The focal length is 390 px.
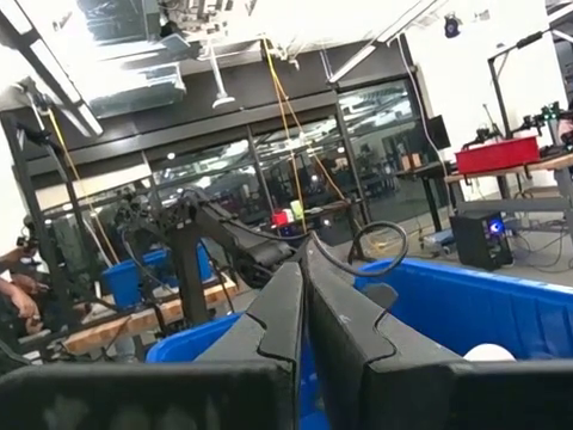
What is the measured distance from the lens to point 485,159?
3.31 m

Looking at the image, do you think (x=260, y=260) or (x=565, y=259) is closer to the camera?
(x=260, y=260)

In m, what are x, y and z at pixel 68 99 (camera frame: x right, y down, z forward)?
(-1.675, -0.884, 2.910)

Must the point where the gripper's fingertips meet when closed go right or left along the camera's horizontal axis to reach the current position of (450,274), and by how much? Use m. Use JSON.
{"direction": "right", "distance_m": 0.217}

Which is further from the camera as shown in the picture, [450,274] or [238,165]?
[238,165]

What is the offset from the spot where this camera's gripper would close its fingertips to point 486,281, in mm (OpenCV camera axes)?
(236, 63, 370)

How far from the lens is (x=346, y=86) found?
16.659 ft

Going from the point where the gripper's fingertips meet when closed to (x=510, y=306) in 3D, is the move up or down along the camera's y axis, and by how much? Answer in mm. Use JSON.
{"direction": "down", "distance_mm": 85}

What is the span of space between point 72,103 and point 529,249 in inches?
163.94

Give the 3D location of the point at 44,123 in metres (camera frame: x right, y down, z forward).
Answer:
(-2.302, -0.869, 3.598)

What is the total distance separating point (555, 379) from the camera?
0.117ft

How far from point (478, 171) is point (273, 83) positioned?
268.3 centimetres

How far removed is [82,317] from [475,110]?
185.90 inches

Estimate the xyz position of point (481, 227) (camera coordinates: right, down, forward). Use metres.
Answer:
(1.712, 0.109, 3.462)

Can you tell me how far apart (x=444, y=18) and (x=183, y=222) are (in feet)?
17.55

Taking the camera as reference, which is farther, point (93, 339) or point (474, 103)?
point (474, 103)

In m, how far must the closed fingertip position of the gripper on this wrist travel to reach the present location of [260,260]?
0.42

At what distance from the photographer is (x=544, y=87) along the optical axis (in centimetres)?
365.8

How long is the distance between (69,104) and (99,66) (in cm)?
60.5

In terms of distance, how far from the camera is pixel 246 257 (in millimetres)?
544

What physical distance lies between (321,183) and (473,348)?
14.890ft

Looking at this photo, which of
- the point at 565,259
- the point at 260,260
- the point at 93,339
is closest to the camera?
the point at 260,260

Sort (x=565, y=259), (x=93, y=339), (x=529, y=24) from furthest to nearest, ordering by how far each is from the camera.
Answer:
(x=529, y=24)
(x=565, y=259)
(x=93, y=339)

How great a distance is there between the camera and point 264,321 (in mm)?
71

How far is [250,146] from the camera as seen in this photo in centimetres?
480.5

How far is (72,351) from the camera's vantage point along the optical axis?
1.57 metres

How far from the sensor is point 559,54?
3.70 metres
